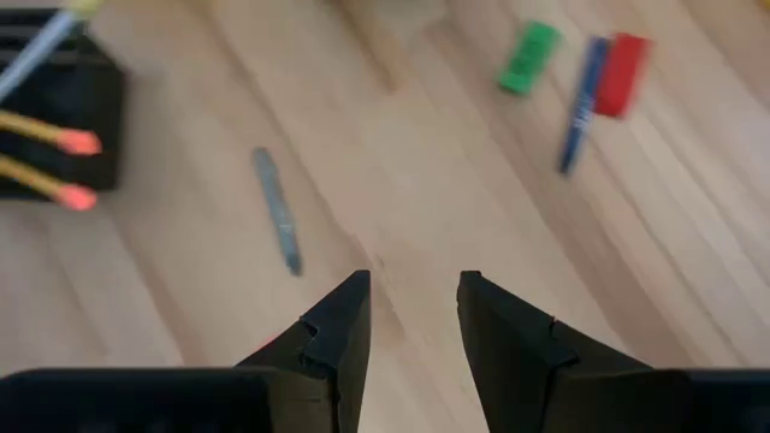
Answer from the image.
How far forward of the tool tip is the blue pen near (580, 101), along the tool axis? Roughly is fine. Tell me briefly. Approx. 16 cm.
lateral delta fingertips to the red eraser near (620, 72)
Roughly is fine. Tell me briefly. Should be 14 cm to the right.
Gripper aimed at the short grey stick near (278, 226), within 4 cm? No
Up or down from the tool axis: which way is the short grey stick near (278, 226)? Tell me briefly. Shift down.
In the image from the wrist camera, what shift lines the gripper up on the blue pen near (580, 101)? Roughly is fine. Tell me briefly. It needs 11 cm to the right and 4 cm up.
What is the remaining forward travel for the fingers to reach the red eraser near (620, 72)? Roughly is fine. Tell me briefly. Approx. 16 cm.
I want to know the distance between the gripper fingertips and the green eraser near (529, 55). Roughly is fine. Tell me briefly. 20 cm away.
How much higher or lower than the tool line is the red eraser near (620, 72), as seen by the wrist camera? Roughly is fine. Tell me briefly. Approximately 6 cm up.
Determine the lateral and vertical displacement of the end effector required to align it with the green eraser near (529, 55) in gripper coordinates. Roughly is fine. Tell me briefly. Move 8 cm to the right and 7 cm up.
